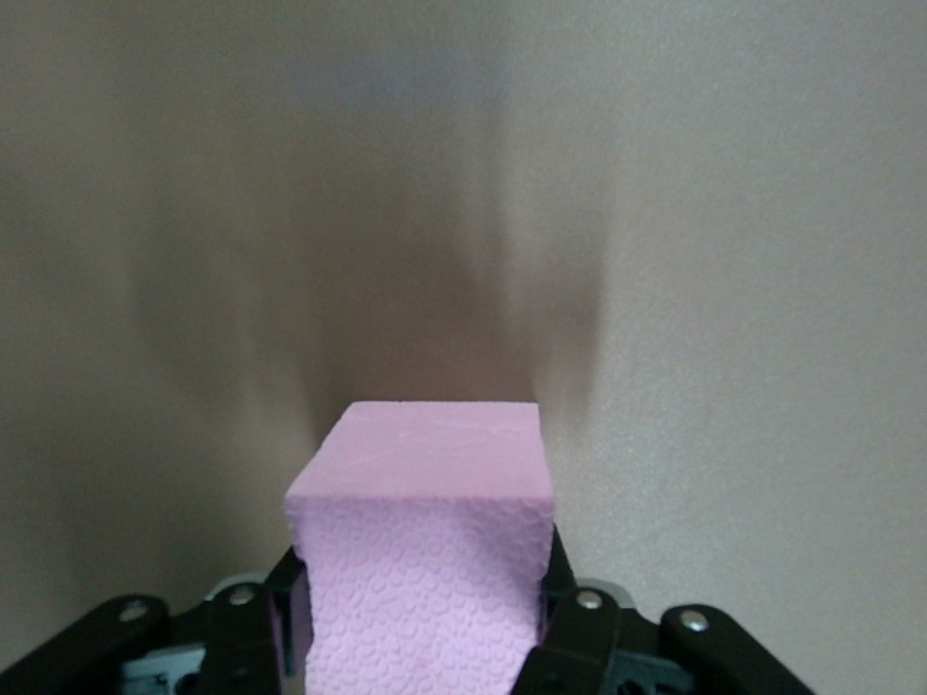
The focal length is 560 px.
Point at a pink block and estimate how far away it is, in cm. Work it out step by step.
Location: (420, 510)
Edge pixels: (296, 548), (549, 548)
Apparent span = 549 - 296 = 253 px
Actual span ≈ 5.7 cm
Depth = focal length · actual span / apparent span = 560 · 5.7 / 253 = 12.6 cm
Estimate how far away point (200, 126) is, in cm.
16.4
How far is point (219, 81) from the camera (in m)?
0.160
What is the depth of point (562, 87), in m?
0.153
